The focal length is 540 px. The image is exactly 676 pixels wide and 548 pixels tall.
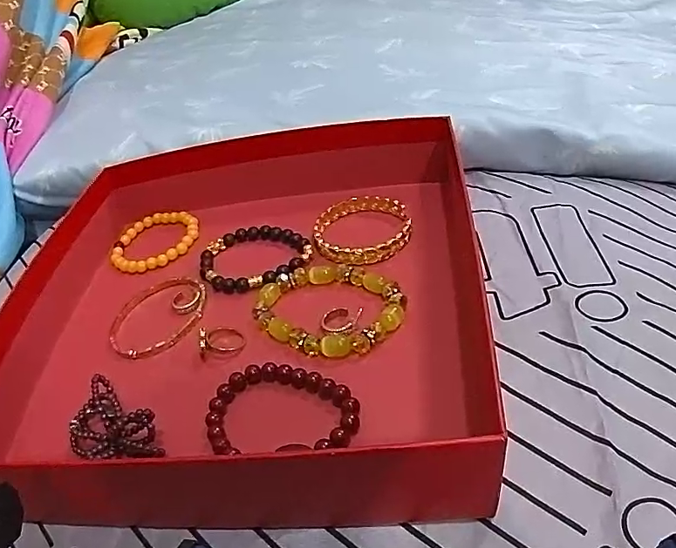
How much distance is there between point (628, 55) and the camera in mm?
467

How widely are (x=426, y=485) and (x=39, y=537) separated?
17.4 cm

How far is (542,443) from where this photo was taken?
0.187 meters

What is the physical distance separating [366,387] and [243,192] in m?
0.189

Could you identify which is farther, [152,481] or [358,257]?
[358,257]

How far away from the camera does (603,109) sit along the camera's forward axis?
35.2 cm

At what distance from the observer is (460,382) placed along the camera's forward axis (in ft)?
0.711

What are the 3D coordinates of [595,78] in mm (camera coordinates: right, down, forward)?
(206, -178, 405)

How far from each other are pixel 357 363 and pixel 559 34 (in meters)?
0.480

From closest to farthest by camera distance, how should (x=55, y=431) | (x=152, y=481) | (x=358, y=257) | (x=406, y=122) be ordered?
(x=152, y=481)
(x=55, y=431)
(x=358, y=257)
(x=406, y=122)

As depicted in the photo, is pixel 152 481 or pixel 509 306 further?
pixel 509 306

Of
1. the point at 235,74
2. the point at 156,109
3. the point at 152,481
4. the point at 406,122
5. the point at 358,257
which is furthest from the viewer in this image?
the point at 235,74

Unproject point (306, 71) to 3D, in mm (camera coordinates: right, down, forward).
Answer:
(-34, -186, 472)

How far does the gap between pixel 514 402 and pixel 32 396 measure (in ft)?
0.812

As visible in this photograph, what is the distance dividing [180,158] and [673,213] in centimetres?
32.0

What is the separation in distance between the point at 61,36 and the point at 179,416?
2.032 feet

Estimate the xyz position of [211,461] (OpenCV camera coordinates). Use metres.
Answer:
(-0.038, 0.053, 0.149)

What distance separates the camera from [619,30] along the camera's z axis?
1.838 ft

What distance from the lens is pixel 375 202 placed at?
0.329 m

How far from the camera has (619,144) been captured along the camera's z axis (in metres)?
0.316

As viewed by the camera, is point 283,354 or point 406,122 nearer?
point 283,354

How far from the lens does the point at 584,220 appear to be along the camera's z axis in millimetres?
297

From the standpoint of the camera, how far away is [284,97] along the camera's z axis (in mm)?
425
